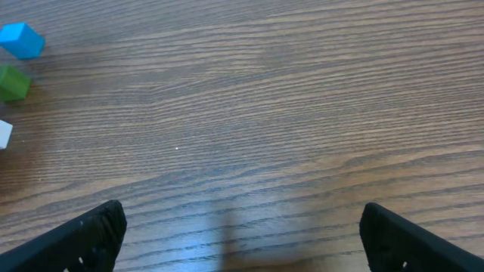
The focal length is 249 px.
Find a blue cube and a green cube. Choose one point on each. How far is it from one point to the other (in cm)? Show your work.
Blue cube: pixel (22, 40), depth ≈ 27.5 cm
Green cube: pixel (12, 81), depth ≈ 25.1 cm
Difference in the image plane ≈ 5.3 cm
Depth difference = 27.5 − 25.1 = 2.4 cm
Straight-line distance = √(difference in the image plane² + depth difference²) = √(5.3² + 2.4²) = 5.8 cm
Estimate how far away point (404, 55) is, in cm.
22.2
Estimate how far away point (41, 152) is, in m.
0.231
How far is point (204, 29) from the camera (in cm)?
26.9
